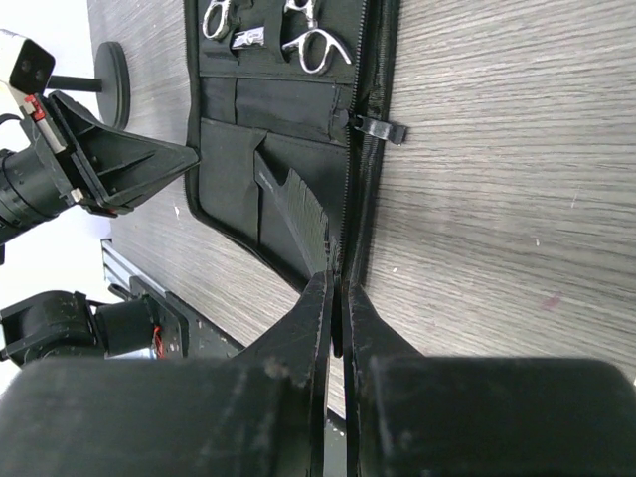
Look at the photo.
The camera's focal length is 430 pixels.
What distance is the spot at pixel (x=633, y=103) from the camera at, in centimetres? roughly 12.2 cm
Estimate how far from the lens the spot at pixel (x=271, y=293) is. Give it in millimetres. roughly 320 mm
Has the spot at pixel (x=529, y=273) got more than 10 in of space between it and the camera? no
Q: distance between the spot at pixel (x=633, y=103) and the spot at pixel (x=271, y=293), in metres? roughly 0.250 m
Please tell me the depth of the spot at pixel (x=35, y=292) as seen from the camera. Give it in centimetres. roughly 74.4 cm
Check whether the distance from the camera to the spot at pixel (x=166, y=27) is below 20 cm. no
